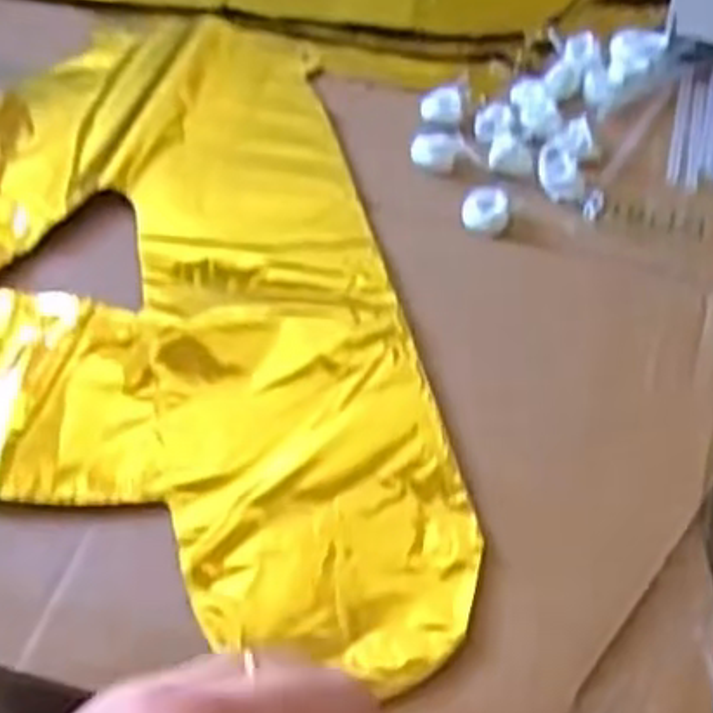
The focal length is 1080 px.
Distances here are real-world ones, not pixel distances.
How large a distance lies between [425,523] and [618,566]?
7.6 cm

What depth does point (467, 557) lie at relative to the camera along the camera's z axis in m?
0.40

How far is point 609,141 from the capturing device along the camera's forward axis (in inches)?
21.41

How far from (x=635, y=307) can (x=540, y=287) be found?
0.144 feet

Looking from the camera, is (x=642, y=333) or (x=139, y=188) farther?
(x=139, y=188)

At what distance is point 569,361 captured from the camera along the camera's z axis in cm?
45.3

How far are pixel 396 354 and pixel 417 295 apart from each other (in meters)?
0.04

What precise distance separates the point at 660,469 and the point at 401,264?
151 millimetres

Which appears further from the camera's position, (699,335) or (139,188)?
(139,188)

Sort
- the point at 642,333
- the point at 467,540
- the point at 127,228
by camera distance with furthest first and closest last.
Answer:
the point at 127,228 > the point at 642,333 > the point at 467,540

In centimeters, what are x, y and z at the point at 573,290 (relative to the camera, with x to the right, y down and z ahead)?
(9.8, -2.9, 47.9)

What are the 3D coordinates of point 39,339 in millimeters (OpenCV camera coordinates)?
(-130, -6, 472)

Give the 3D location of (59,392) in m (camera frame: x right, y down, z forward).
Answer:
(-0.118, 0.016, 0.456)

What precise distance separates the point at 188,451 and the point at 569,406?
0.15m

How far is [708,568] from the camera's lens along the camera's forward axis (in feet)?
1.32

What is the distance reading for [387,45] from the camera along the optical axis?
599 mm

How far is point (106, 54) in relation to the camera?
592mm

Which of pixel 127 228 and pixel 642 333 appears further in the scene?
pixel 127 228

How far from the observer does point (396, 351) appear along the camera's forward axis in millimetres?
461

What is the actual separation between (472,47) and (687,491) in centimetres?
29.2

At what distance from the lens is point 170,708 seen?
21.3 centimetres

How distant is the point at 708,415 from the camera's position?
439 millimetres

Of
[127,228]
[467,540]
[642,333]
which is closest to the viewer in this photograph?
[467,540]
